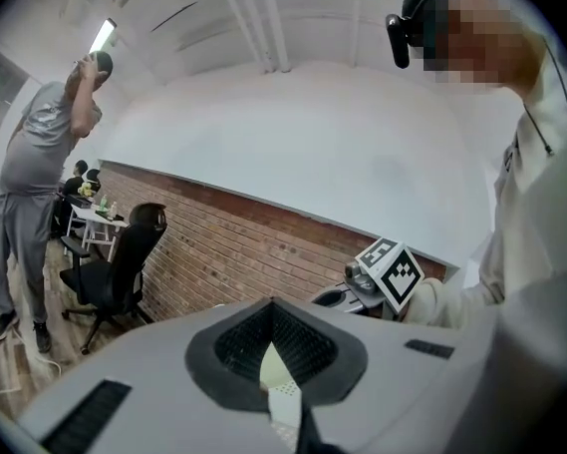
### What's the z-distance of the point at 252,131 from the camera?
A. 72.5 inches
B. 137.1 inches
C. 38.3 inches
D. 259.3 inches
C. 38.3 inches

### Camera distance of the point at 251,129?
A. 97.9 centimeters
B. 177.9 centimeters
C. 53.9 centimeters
A. 97.9 centimeters

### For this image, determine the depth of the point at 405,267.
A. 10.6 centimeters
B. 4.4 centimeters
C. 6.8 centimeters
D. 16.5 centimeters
D. 16.5 centimeters

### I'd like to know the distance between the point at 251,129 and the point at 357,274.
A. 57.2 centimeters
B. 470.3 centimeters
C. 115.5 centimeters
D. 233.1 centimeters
C. 115.5 centimeters

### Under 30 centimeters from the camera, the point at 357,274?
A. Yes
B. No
A. Yes

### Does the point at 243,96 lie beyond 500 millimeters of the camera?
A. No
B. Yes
B. Yes

